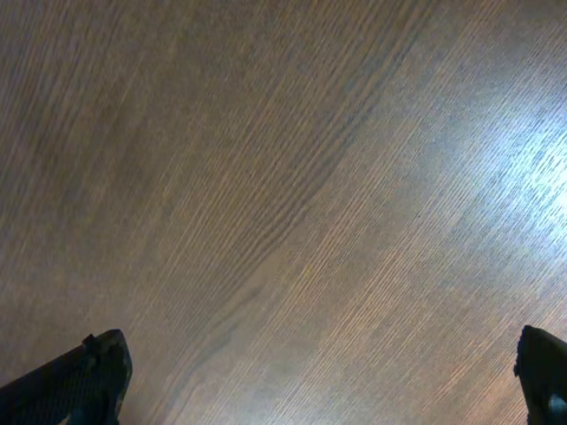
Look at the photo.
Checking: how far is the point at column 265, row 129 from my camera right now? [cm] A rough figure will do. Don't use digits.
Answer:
twenty-seven centimetres
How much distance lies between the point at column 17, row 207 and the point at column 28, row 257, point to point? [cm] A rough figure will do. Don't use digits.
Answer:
four centimetres
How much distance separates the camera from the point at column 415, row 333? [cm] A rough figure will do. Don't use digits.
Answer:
thirty-one centimetres
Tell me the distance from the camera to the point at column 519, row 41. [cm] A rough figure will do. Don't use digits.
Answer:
twenty-four centimetres
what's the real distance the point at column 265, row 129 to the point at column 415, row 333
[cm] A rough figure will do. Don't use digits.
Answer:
twenty centimetres
